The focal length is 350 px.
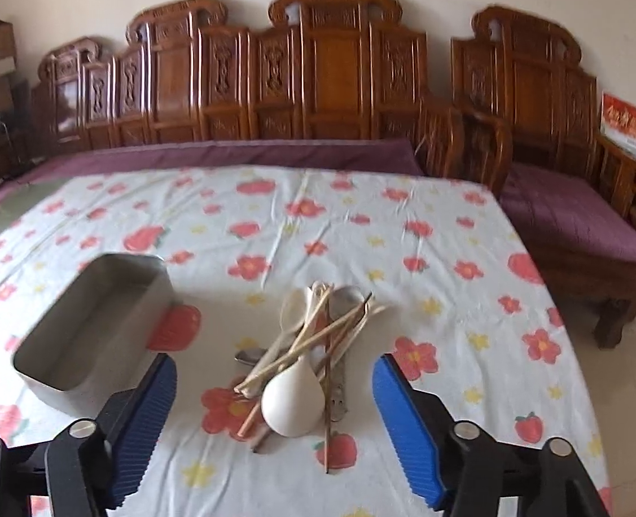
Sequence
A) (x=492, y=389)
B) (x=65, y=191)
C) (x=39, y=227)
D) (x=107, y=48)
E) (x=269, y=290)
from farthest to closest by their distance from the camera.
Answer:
(x=107, y=48)
(x=65, y=191)
(x=39, y=227)
(x=269, y=290)
(x=492, y=389)

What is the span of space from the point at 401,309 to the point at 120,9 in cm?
180.1

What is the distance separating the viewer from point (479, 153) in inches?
35.17

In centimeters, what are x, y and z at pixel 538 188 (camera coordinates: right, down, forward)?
(70.9, -22.5, 93.5)

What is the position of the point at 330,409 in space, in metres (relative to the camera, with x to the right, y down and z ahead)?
(0.014, 0.135, 0.292)

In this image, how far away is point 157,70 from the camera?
4.183 ft

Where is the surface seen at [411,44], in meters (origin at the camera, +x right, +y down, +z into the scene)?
(0.378, -0.812, 1.114)

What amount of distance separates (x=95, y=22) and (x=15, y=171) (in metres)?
0.91

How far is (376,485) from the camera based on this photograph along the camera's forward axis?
231 millimetres

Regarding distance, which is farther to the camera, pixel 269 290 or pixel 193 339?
pixel 269 290

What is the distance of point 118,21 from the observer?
119.0 centimetres

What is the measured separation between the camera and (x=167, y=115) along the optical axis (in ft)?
4.43

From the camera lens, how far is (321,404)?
0.28 metres

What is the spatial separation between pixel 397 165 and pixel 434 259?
26.12 inches

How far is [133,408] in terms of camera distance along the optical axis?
0.255 feet

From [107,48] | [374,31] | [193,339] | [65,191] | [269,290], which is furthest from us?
[107,48]

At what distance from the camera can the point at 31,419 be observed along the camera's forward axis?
241 mm

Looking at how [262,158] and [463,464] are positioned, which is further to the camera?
[262,158]

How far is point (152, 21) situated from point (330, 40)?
81.4 centimetres

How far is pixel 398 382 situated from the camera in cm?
10.1

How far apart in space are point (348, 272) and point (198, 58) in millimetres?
1283

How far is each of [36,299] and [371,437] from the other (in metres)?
0.49

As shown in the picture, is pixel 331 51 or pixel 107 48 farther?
pixel 107 48
